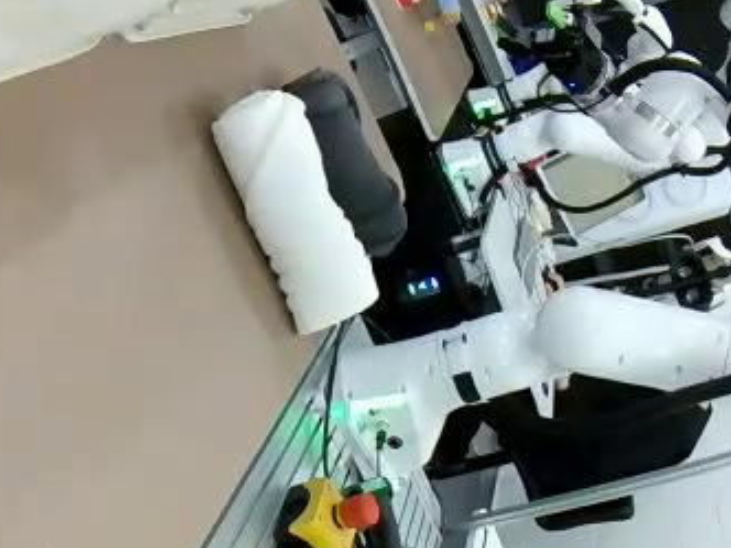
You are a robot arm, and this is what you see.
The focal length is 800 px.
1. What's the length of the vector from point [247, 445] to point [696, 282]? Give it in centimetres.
Roughly 174.4 cm in a straight line.
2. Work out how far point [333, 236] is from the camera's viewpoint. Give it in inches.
It's about 26.9 in away.
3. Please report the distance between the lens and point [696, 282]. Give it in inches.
It's about 79.5 in away.
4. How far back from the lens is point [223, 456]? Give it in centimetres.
Depth: 54.6 cm.
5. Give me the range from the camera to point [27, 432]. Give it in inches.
That's 15.3 in.
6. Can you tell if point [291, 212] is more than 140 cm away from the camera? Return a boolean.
False
